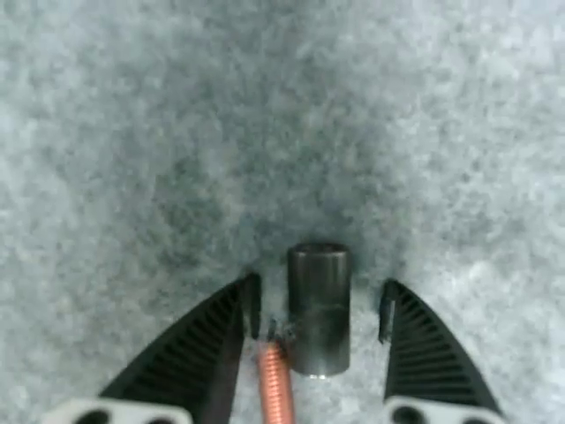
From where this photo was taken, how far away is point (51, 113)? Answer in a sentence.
The camera sees point (51, 113) at a depth of 118mm.

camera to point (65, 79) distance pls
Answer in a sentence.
Seen from the camera, point (65, 79) lies at a depth of 117mm.

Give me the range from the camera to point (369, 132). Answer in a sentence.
Along the camera's viewing axis, point (369, 132) is 120mm out.

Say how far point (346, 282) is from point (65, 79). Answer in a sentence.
A string stretched from point (346, 282) to point (65, 79) would measure 101mm.

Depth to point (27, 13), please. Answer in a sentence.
The estimated depth of point (27, 13) from the camera is 116mm.

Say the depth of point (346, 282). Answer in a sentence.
The range from the camera to point (346, 282) is 115mm.

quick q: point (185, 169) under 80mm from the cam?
no

